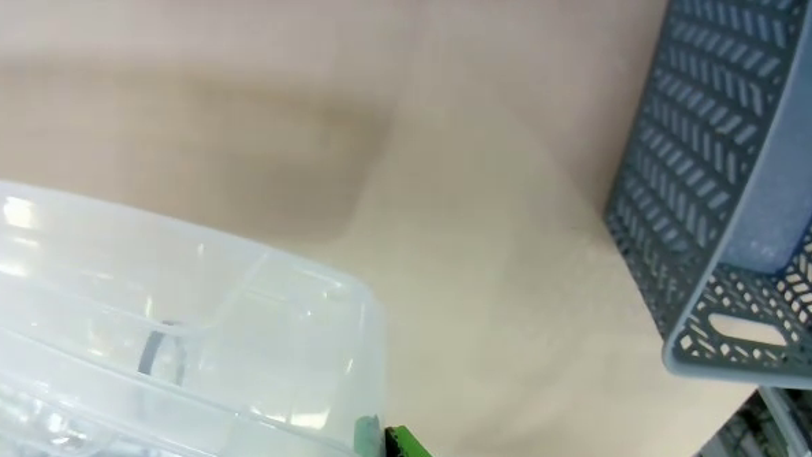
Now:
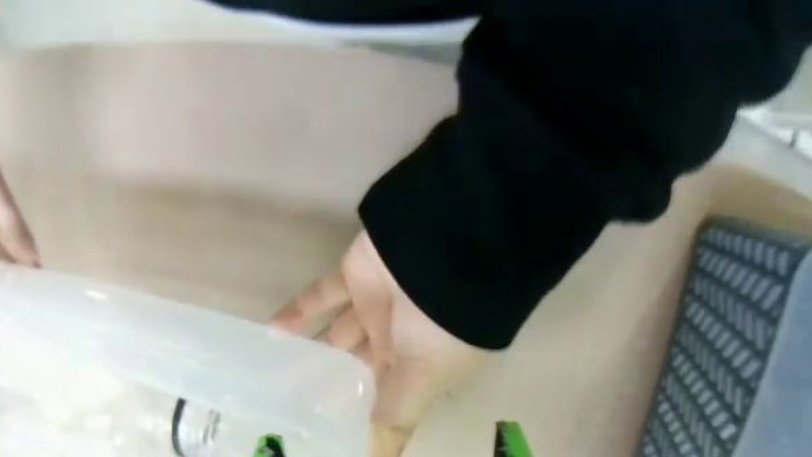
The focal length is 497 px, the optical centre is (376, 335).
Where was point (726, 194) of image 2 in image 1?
out of view
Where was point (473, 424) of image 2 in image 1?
[452, 22]
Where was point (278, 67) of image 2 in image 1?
out of view
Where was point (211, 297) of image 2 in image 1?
out of view
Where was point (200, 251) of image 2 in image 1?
out of view
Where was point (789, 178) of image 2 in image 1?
out of view
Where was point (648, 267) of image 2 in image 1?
out of view
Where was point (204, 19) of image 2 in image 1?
out of view
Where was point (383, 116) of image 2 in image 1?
out of view
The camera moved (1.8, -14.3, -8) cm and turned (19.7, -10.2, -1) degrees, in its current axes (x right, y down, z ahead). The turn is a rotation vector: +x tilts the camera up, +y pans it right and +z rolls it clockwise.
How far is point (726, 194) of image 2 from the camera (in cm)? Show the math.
In image 1: out of view, so can't triangulate
Estimated depth ≈ 25.0 cm
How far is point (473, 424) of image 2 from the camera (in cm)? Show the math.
In image 1: (452, 22)
Lens distortion: too large to triangulate
Estimated depth ≈ 33.6 cm
